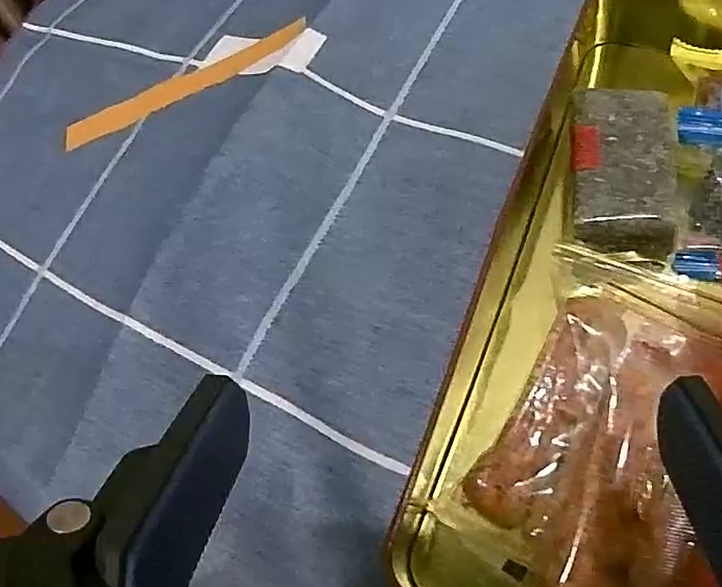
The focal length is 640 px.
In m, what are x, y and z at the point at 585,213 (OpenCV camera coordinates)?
(0.070, -0.024, 0.192)

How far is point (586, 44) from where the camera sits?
220mm

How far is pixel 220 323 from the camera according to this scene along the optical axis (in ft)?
0.734

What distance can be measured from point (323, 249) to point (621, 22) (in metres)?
0.156

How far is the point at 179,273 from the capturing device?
234 millimetres

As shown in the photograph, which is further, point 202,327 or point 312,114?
point 312,114

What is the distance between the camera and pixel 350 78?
0.267 meters

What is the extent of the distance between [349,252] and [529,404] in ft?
0.296

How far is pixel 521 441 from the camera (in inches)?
6.81

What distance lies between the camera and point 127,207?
0.271m

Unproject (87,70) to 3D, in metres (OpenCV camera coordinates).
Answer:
(-0.157, -0.118, 0.321)

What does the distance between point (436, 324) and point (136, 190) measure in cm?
15.0

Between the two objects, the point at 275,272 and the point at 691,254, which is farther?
the point at 275,272

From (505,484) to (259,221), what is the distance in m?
0.131

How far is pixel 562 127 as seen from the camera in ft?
0.679

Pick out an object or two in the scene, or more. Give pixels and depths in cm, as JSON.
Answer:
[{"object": "blue checked desk", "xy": [267, 171], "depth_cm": 24.8}]

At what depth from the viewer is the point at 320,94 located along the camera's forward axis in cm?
26.2

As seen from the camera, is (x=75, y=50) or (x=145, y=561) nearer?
(x=145, y=561)
